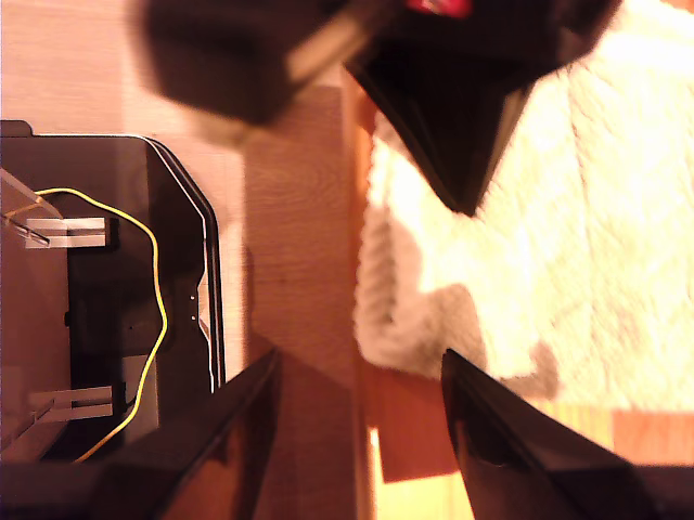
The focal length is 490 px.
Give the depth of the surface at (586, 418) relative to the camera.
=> It's roughly 16.8 cm from the lens.
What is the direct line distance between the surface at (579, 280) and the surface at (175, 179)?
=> 69.7 cm
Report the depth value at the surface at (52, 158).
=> It's roughly 71.8 cm from the lens.
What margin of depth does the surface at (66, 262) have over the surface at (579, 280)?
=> 53.5 cm farther.
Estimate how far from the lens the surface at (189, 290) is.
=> Somewhere near 75.3 cm.
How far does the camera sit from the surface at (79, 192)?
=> 71.7 cm.
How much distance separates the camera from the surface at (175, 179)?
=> 75.8 cm or so.
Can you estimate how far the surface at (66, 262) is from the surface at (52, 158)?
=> Roughly 15.4 cm in a straight line.
